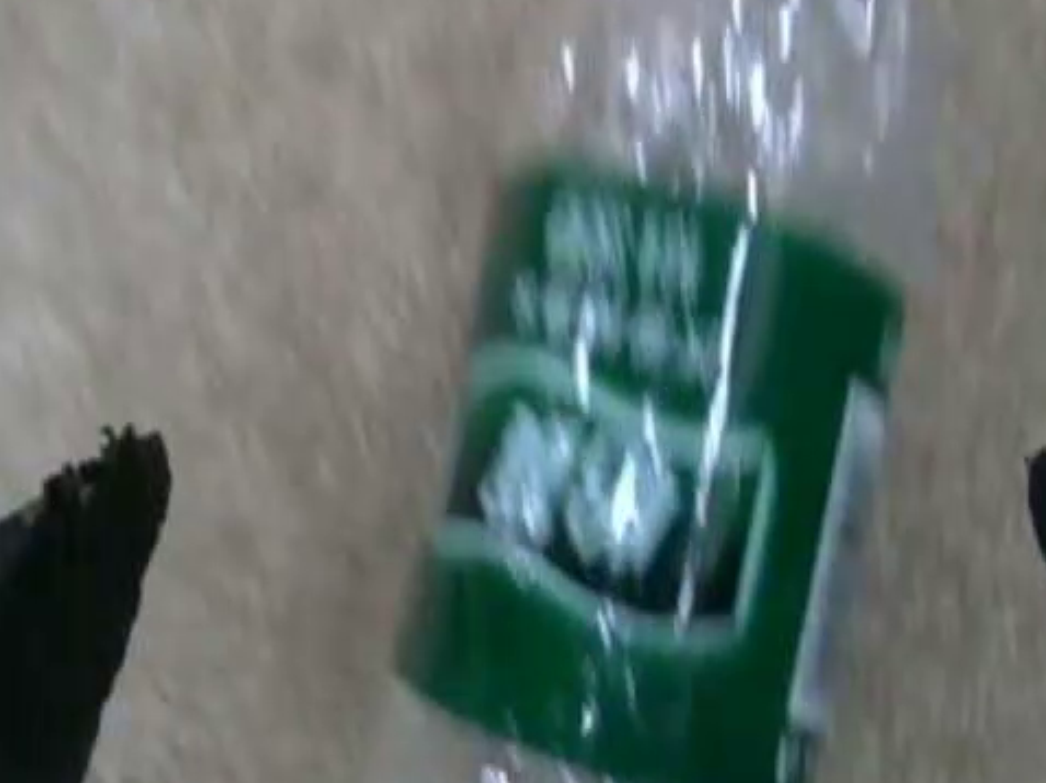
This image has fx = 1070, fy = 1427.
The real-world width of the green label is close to 0.051 meters.
